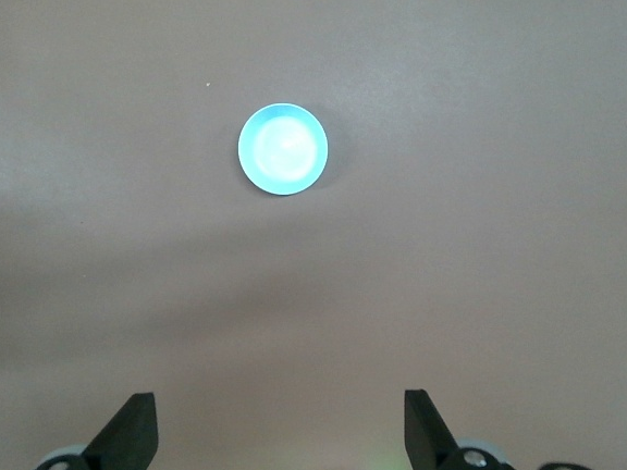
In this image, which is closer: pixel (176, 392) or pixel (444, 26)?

Between pixel (444, 26) and pixel (176, 392), the nearer to the camera turns out to be pixel (444, 26).

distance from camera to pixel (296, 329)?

The distance between the camera and pixel (296, 329) comes out to 0.658 m.

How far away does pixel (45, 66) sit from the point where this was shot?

Along the camera's viewing axis, pixel (45, 66) is 0.584 m out.

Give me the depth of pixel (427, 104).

The depth of pixel (427, 104) is 0.596 m.

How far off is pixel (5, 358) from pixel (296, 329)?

Taking depth into account, pixel (296, 329) and pixel (5, 358) are 0.475 m apart.

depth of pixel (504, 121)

From the lens, pixel (504, 121) is about 0.600 m away.

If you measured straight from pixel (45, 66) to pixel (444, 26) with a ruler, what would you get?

The actual distance between pixel (45, 66) and pixel (444, 26) is close to 0.556 m.

